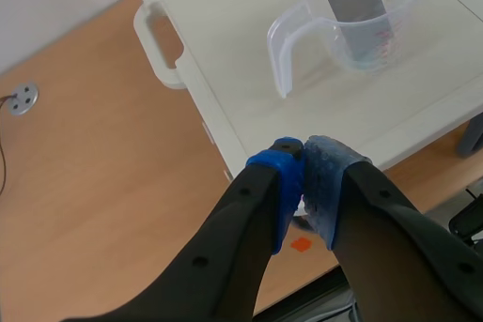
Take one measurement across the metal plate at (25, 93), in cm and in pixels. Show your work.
Actual size ≈ 7.2 cm
Edges: (10, 111), (35, 86)
Apparent size = √((35 − 10)² + (111 − 86)²) = 35 px
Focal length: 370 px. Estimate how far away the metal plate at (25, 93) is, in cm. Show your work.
Distance = focal length × actual size ÷ apparent size = 370 × 7.2 ÷ 35 = 76.1 cm
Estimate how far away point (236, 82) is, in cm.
37.9
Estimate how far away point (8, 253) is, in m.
0.625
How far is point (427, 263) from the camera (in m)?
0.067
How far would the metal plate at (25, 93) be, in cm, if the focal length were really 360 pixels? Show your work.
Distance = focal length × actual size ÷ apparent size = 360 × 7.2 ÷ 35 = 74.1 cm
